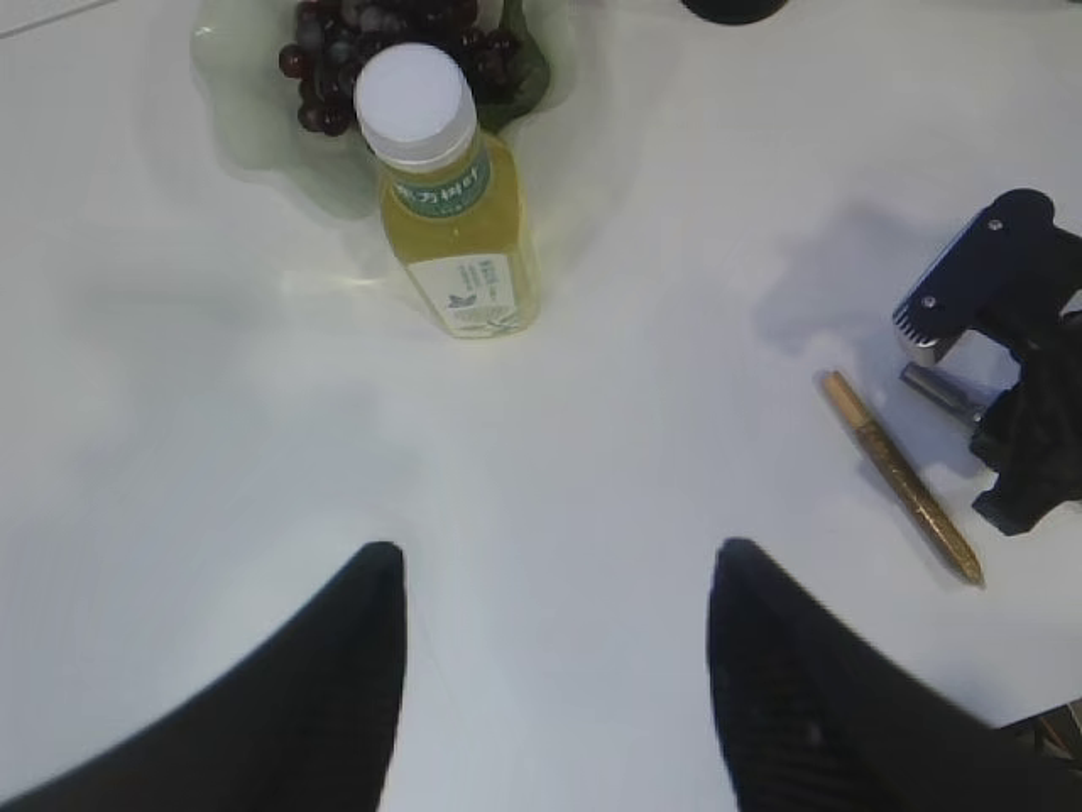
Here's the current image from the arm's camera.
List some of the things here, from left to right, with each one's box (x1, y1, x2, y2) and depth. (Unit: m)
glass bowl: [191, 0, 573, 220], 0.483 m
dark grape bunch: [279, 0, 521, 137], 0.481 m
yellow juice bottle: [355, 44, 538, 338], 0.327 m

